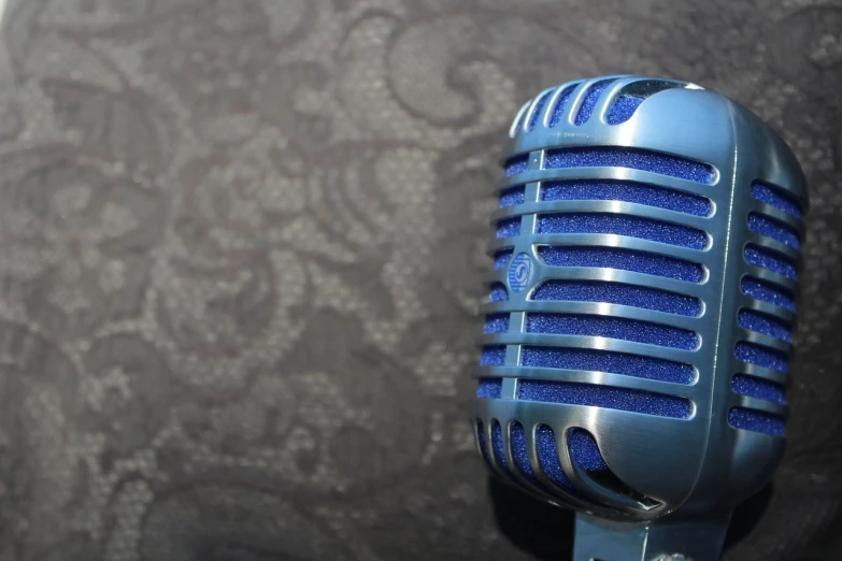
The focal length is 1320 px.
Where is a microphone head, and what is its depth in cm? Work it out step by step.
Position in the image: (639, 299)
Endpoints: (623, 518), (655, 80)
Span in pixels = sqrt((655 - 623)^2 + (518 - 80)^2) = 439 px
Real span: about 11.9 cm
Depth = focal length * real span / span in pixels = 1320 * 11.9 / 439 = 35.8 cm
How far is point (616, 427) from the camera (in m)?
0.347
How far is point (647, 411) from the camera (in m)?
0.350
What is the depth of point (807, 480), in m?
0.470
